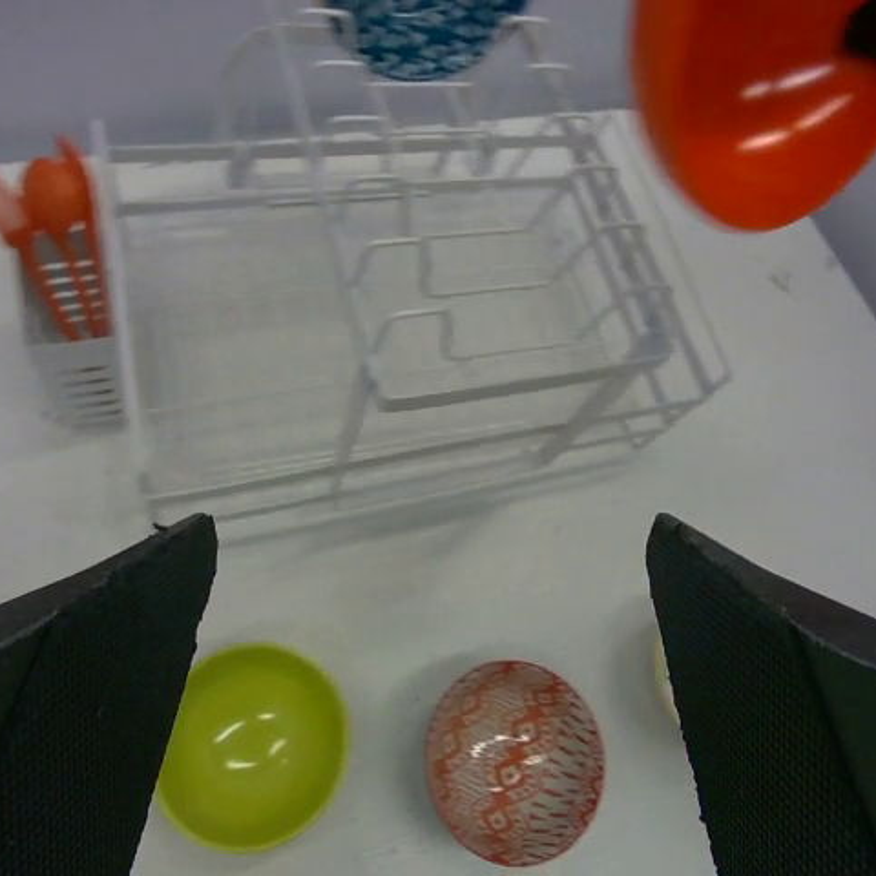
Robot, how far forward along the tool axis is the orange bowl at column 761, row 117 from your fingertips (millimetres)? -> About 155 mm
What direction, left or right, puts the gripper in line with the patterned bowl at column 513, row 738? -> Right
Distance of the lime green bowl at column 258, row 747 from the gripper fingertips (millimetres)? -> About 353 mm
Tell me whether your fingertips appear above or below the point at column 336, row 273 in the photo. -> Below
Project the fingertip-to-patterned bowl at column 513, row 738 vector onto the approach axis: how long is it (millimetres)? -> About 91 mm
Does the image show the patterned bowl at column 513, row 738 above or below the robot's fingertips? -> Below
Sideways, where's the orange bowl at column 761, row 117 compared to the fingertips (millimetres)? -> Right by 108 mm
